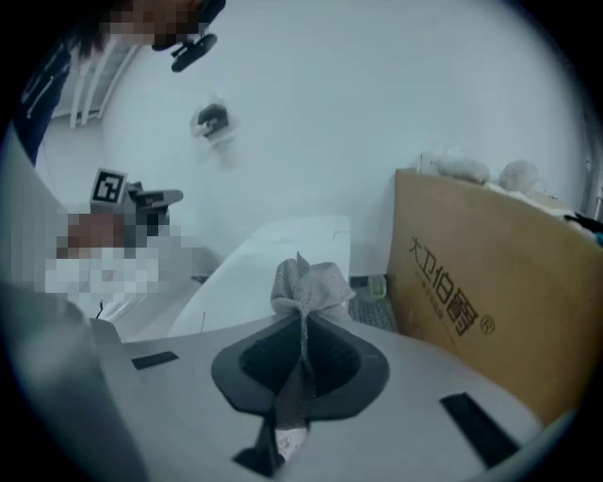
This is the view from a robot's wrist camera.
### How far into the scene is the grey woven cloth located at (307,286), counting from the camera, in cm? Just the number.
11.7

### whats closer to the camera the surface at (392,238) or the surface at (211,262)
surface at (392,238)

### What's the length of the vector from the surface at (240,129) to the grey woven cloth located at (307,286), in cm? Just the number.
81.5

### Less than 50 centimetres between the lens and the surface at (387,301)? Reply YES or NO.
NO

### Work out how far the surface at (277,218) is from the camera's viewpoint. (in cm) Just the number.
77.3

### Taking the surface at (341,249) as the reference, how far behind it is the surface at (240,129) in depth, in cm? Just the number.
19.7

### Give me the depth of the surface at (217,261). (in cm) Just the number.
107.1

### Straight-line distance, the surface at (341,249) to the surface at (211,262), in cm? Just the number.
115.3

